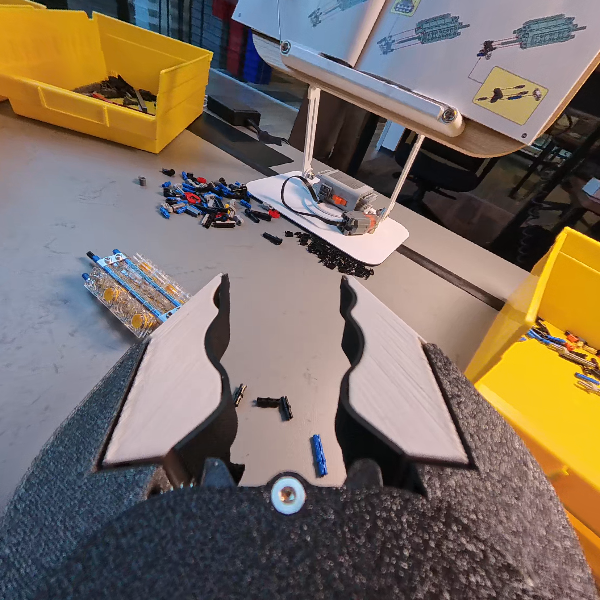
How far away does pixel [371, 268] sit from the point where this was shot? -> 36.7 cm
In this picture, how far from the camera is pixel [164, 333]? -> 9.4 cm
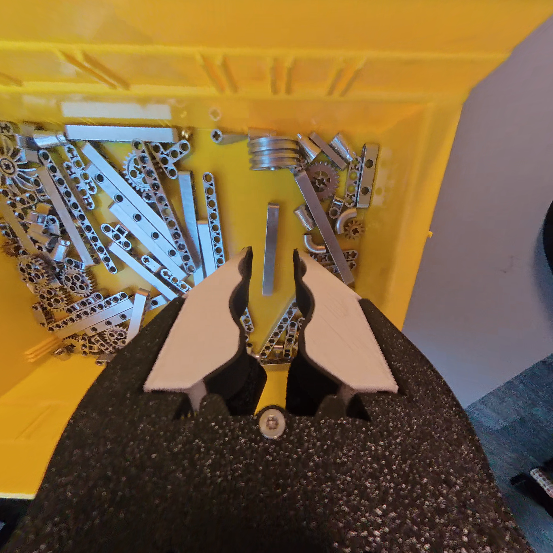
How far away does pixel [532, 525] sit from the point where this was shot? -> 143.4 cm
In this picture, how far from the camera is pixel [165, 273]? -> 18.0 cm
